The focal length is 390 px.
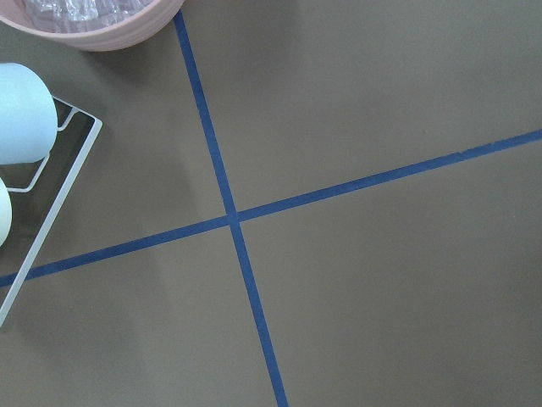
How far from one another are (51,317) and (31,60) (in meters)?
0.249

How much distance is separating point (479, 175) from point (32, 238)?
17.13 inches

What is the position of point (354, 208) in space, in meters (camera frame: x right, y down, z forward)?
(0.081, 0.002, 0.383)

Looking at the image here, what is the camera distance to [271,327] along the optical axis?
1.239ft

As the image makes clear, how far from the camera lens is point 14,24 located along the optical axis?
28.8 cm

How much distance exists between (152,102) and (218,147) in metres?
0.078

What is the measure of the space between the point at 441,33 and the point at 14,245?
463 mm

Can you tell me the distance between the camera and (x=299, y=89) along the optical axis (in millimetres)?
387

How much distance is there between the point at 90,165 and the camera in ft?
1.247

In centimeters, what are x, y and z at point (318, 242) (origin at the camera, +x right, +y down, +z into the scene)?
(4.5, 3.6, 38.1)

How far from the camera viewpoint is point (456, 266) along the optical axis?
1.256ft

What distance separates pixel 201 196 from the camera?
1.251 ft

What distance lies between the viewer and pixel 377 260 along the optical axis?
0.382 m

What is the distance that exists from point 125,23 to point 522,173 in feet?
1.253

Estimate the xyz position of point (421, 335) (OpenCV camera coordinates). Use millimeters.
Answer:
(144, 125, 380)

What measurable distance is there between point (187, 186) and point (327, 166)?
13.7 centimetres

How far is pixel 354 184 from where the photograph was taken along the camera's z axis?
1.259 ft

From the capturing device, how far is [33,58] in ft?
1.255
